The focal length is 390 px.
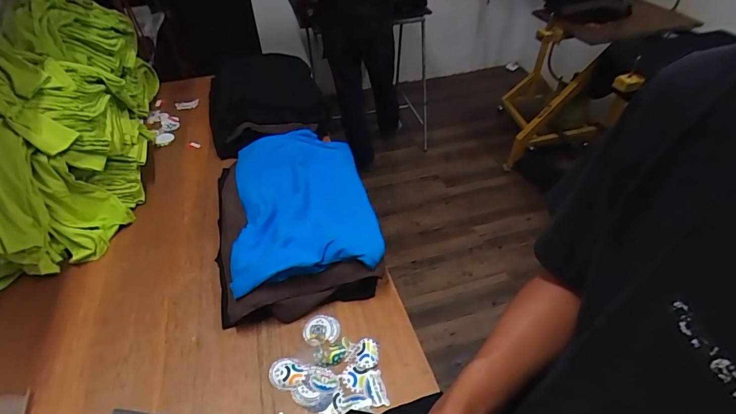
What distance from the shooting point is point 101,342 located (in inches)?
30.59

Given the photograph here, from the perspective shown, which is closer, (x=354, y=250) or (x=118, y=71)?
(x=354, y=250)

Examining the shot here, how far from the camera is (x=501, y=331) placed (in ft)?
1.385

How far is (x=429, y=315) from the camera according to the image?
1.699 meters

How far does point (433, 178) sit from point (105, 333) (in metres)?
1.962

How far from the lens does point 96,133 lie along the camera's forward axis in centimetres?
90.7

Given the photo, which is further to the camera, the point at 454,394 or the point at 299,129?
the point at 299,129

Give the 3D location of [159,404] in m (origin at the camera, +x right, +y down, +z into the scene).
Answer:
(-0.363, 0.343, 0.685)

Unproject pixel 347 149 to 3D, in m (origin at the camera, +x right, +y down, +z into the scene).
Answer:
(-0.063, -0.173, 1.180)

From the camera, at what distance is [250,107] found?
1.170 meters

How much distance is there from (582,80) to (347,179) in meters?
1.847

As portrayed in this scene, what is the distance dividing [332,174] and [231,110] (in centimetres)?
36.1

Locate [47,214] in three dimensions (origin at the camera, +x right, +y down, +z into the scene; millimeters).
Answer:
(-701, 17, 863)

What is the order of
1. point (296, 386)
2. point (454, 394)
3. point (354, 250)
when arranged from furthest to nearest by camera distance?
point (354, 250) → point (296, 386) → point (454, 394)

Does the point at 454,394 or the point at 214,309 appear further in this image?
the point at 214,309

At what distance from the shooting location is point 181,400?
2.253 feet

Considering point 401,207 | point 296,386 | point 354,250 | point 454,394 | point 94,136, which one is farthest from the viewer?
point 401,207

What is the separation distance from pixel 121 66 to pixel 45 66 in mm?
329

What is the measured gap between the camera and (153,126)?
4.291 feet

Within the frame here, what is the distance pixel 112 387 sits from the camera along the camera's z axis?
2.306ft

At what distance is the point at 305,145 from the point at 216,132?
0.864 feet

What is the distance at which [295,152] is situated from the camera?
110.7cm

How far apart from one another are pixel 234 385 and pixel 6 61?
2.746 feet
